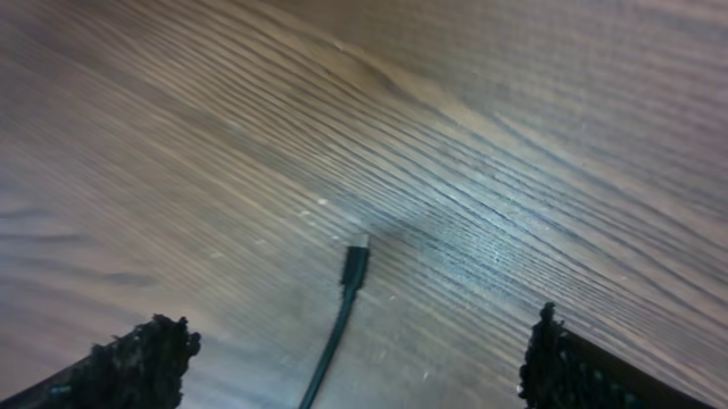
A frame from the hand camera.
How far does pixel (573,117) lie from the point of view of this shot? 188 millimetres
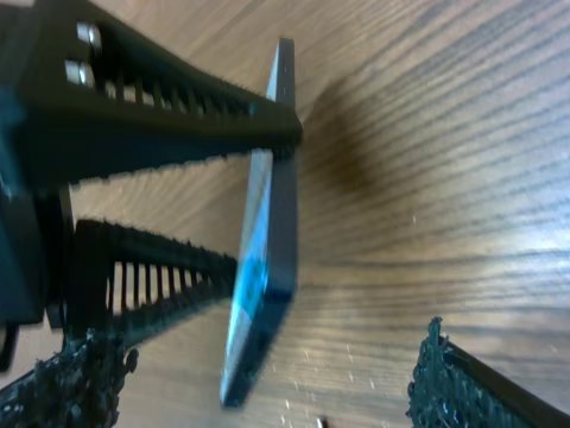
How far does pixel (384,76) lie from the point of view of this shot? 216 millimetres
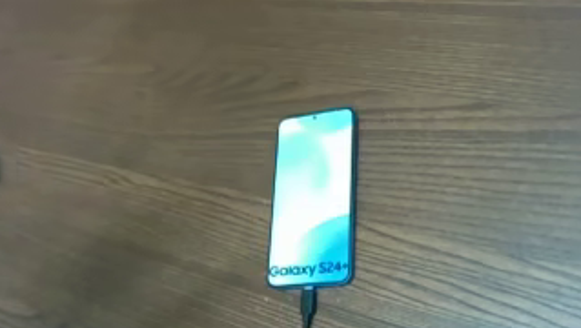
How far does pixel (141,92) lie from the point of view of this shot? 667 millimetres
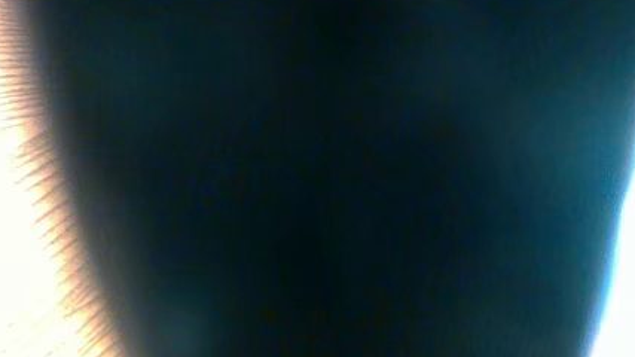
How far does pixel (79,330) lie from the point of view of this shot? 321 millimetres
